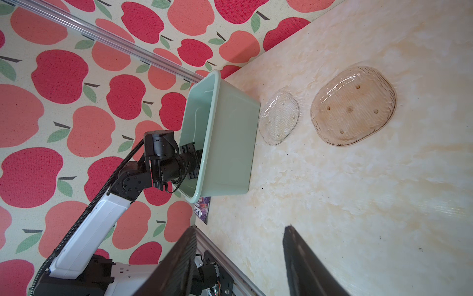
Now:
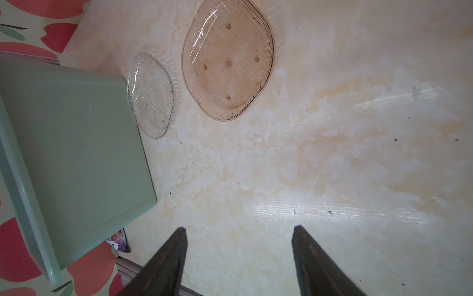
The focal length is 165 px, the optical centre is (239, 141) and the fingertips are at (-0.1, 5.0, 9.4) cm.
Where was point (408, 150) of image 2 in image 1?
out of view
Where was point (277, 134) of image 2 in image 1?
[380, 168]
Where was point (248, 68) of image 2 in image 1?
[366, 116]
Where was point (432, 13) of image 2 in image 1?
out of view
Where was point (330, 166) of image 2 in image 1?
[430, 207]
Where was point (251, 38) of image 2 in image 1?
[375, 97]
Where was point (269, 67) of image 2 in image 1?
[386, 119]
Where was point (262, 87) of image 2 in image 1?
[376, 131]
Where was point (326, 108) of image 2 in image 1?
[435, 159]
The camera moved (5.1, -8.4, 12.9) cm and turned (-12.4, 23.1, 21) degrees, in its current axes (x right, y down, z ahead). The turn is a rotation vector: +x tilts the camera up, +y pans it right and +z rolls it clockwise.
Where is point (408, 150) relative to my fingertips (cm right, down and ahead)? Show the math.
In image 1: out of view, so can't triangulate
Estimated depth ≈ 16.3 cm
Right of the camera = (x - centre x) * depth / focal length = (408 - 239) * 16.3 / 165 = 16.7 cm
Down from the camera = (y - centre y) * depth / focal length = (150 - 141) * 16.3 / 165 = 0.9 cm
Offset = (right, down, depth) - fingertips = (16.7, 0.9, 16.3) - (-0.1, 5.0, 9.4) = (16.8, -4.1, 6.9) cm
Between the fingers? no
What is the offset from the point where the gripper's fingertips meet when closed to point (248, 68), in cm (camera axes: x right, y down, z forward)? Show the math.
In image 1: (366, 116)
Lens distortion: small
Corrected for the turn = (366, 116) rotated by (12.4, -23.1, -21) degrees = (268, 57)
Shift in x = 268 - 248 = 20 px
Pixels from centre = 268 - 239 = 29 px
Depth = (focal length * move right - pixels from centre * move ahead) / shift = (165 * 5.1 - 29 * 12.9) / 20 = (841.5 - 374.1) / 20 = 467.4 / 20 = 23.4 cm
Right of the camera ≈ 1.4 cm
Down from the camera ≈ -9.6 cm
Offset = (right, down, depth) - fingertips = (1.4, -9.6, 23.4) - (-0.1, 5.0, 9.4) = (1.5, -14.6, 14.0) cm
Between the fingers? no
